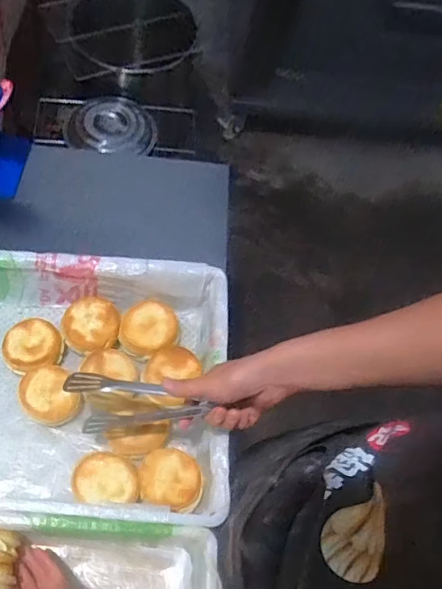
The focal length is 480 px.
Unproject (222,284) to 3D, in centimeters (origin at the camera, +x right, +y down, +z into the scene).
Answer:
(-0.4, -0.6, 80.3)

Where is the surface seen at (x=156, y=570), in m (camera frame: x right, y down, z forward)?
(-0.085, 0.397, 0.611)

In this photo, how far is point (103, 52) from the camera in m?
2.221

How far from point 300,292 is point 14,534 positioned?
5.307ft

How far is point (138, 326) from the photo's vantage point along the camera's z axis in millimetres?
818

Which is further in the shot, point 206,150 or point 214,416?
point 206,150

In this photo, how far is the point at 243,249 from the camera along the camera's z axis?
2.123 m

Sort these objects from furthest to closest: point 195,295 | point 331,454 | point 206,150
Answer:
1. point 206,150
2. point 195,295
3. point 331,454

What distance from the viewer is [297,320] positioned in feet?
6.700

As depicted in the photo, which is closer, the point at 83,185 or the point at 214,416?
the point at 214,416

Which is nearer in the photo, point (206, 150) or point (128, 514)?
point (128, 514)

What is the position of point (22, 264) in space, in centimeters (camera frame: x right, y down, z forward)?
(-31.9, -4.5, 76.0)

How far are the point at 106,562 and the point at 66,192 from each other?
0.808 metres

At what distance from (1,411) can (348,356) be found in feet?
1.738

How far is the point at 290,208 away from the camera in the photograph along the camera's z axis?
2.455 m

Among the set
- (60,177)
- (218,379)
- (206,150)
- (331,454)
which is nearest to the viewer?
(331,454)

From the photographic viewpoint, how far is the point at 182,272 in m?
0.800

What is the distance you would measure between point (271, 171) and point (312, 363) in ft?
6.781

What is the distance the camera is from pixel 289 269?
210.2 cm

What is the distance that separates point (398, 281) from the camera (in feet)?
6.849

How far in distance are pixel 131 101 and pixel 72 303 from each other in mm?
1278

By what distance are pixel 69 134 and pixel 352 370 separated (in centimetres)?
156.3

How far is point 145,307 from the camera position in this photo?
839 millimetres
